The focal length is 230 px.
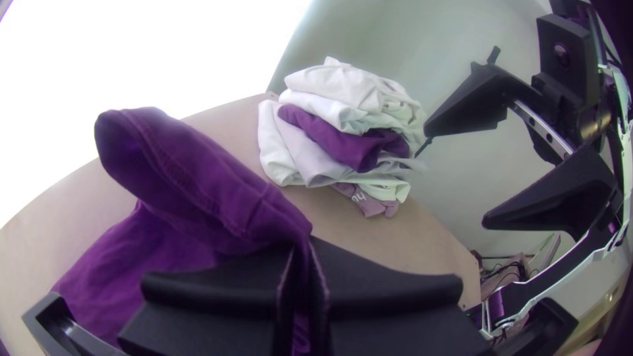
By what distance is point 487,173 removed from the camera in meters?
1.268

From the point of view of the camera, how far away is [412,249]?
15.12 inches

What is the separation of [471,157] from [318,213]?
61.07 inches

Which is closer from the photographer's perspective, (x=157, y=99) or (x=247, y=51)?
(x=157, y=99)

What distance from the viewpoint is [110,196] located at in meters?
0.201

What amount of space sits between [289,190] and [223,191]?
246 mm

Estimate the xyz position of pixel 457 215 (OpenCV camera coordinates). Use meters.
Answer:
(1.294, 0.271, 1.547)

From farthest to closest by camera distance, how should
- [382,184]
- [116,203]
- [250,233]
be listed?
[382,184] → [116,203] → [250,233]

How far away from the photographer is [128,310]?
0.141 m

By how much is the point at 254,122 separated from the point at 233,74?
362 mm

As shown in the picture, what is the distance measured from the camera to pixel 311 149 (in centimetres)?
32.4

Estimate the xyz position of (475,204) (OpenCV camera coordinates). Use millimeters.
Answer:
(1391, 172, 1420)

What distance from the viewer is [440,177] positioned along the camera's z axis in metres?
1.489

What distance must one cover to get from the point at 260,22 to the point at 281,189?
1.865ft

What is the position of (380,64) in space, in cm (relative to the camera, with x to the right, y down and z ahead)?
(54.8, -81.6, 135.3)

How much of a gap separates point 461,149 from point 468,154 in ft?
0.224

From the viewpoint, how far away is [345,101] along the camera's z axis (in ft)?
1.008

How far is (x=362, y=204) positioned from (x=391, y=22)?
1445mm

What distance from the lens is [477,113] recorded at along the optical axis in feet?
0.403

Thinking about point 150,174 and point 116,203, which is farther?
point 116,203

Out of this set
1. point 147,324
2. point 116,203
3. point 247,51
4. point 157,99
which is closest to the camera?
point 147,324

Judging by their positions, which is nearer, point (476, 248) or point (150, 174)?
point (150, 174)

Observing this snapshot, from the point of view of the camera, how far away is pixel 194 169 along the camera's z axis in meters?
0.099
